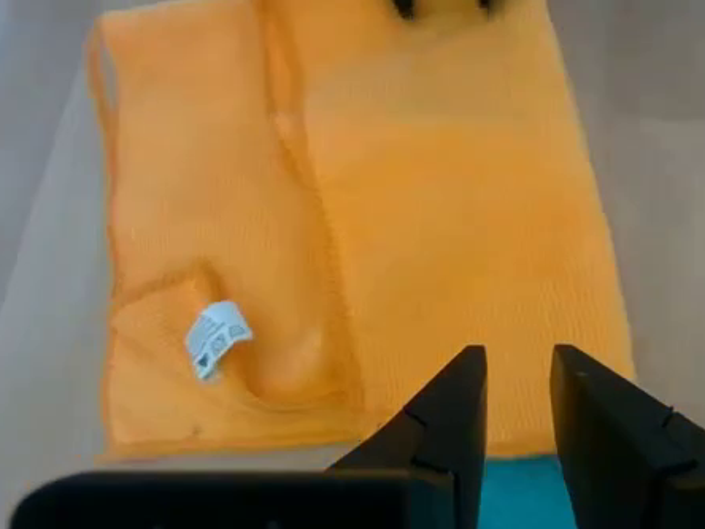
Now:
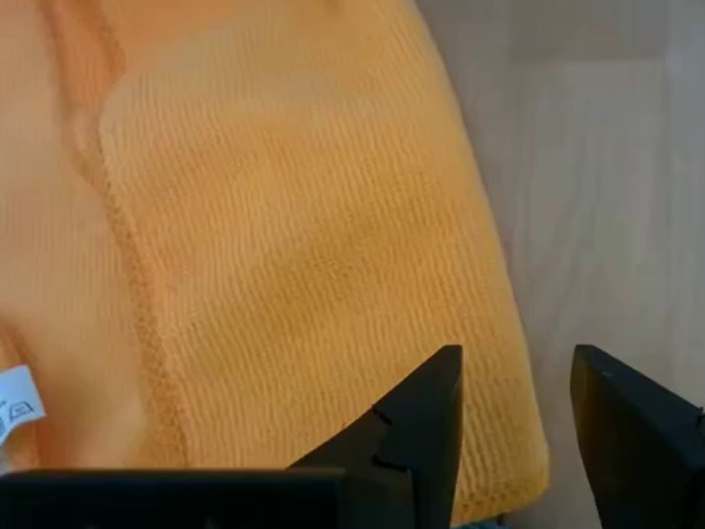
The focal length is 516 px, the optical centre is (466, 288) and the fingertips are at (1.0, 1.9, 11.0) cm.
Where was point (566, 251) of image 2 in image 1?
[641, 260]
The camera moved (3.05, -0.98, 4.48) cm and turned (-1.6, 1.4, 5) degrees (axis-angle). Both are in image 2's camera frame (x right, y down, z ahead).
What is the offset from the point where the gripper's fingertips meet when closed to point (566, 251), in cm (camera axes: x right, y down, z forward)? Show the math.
Match in image 1: (641, 260)
Lens distortion: small
With the camera's turn undone = (641, 260) rotated by (1.6, -1.4, -5) degrees = (624, 231)
Parallax in x = 624 - 566 = 58 px
Pixels from centre = 624 - 466 = 158 px
Depth = (focal length * move right - pixels from centre * move ahead) / parallax = (516 * 3.05 - 158 * 4.48) / 58 = (1573.8 - 707.84) / 58 = 865.96 / 58 = 14.9 cm
Right of the camera = (x - centre x) * depth / focal length = (566 - 466) * 14.9 / 516 = 2.9 cm
Down from the camera = (y - centre y) * depth / focal length = (251 - 288) * 14.9 / 516 = -1.1 cm
Offset = (right, down, depth) - fingertips = (2.9, -1.1, 14.9) - (1.0, 1.9, 11.0) = (1.9, -3.0, 3.9) cm
Would the fingertips close on that exact spot? no
